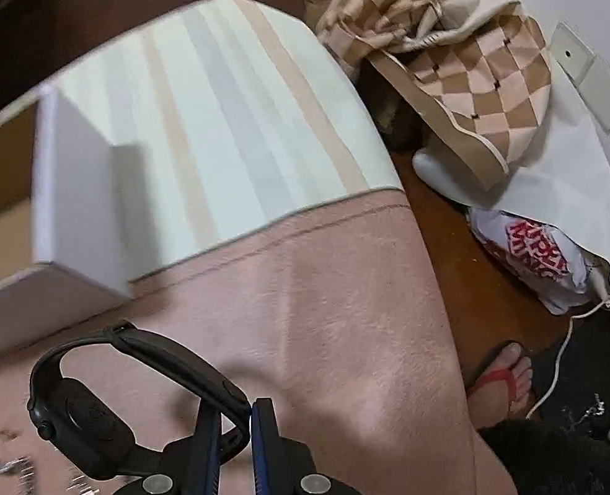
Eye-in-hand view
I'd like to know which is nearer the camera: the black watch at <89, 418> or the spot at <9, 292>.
The black watch at <89, 418>

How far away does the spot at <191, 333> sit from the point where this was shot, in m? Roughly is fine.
0.18m

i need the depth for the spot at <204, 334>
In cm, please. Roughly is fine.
18cm

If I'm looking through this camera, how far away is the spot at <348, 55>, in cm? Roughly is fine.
50cm

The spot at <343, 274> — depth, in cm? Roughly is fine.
18cm

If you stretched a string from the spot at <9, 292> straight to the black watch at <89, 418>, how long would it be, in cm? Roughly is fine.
8cm

